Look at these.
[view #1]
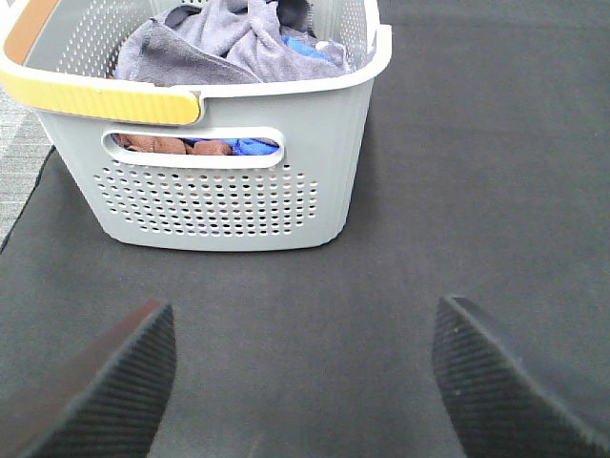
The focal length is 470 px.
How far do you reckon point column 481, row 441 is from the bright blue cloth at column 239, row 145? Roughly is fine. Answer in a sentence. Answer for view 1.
Between point column 481, row 441 and the bright blue cloth at column 239, row 145, the distance is 36 cm.

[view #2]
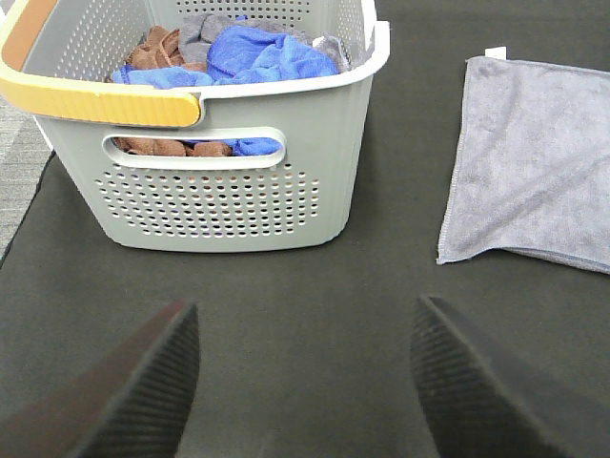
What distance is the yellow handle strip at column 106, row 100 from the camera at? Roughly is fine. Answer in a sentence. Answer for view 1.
Along the camera's viewing axis, the yellow handle strip at column 106, row 100 is 28 cm out.

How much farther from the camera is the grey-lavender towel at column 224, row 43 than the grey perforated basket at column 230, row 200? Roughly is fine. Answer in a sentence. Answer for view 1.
The grey-lavender towel at column 224, row 43 is farther from the camera than the grey perforated basket at column 230, row 200 by 13 cm.

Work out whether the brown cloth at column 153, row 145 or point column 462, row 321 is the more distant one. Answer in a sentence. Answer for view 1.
As for the brown cloth at column 153, row 145 and point column 462, row 321, the farther away is the brown cloth at column 153, row 145.

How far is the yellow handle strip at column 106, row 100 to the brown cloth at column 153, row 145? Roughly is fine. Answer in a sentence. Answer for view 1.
distance from the yellow handle strip at column 106, row 100 to the brown cloth at column 153, row 145 is roughly 16 cm

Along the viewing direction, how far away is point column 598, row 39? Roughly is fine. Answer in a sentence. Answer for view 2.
The distance between the lens and point column 598, row 39 is 67 cm.

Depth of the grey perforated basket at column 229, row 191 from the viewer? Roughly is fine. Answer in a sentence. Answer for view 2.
The distance from the camera to the grey perforated basket at column 229, row 191 comes out to 35 cm.

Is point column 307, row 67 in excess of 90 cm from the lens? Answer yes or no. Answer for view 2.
no

